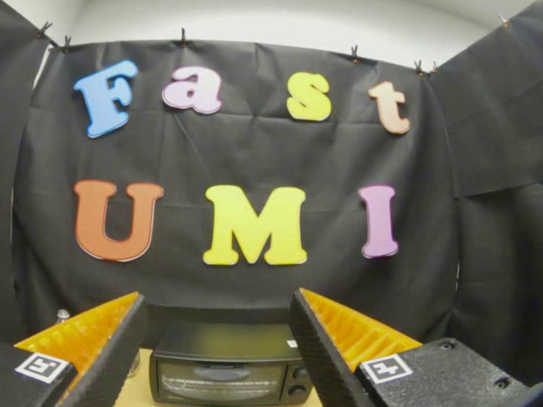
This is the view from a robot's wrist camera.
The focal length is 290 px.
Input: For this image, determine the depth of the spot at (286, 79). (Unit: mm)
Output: 1108 millimetres
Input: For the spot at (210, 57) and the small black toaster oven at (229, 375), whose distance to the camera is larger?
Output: The spot at (210, 57)
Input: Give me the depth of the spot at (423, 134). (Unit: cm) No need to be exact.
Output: 117 centimetres
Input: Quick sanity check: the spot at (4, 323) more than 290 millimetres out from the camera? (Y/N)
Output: Y
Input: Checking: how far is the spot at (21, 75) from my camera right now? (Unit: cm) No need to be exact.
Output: 67 centimetres
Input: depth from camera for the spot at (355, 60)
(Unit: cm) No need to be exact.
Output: 123 centimetres
